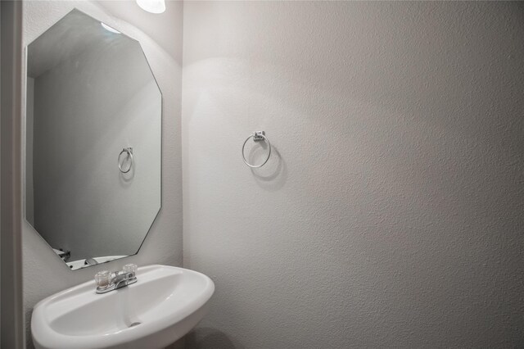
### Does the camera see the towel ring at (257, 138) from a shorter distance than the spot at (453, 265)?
no

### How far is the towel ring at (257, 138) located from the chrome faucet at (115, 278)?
Measured in 3D, the distance from the towel ring at (257, 138) to the chrome faucet at (115, 278) is 0.768 m.

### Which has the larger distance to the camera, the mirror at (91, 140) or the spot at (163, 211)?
In terms of distance to the camera, between the mirror at (91, 140) and the spot at (163, 211) the larger belongs to the spot at (163, 211).

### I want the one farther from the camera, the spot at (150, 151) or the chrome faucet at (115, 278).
Depth comparison of the spot at (150, 151) and the chrome faucet at (115, 278): the farther is the spot at (150, 151).

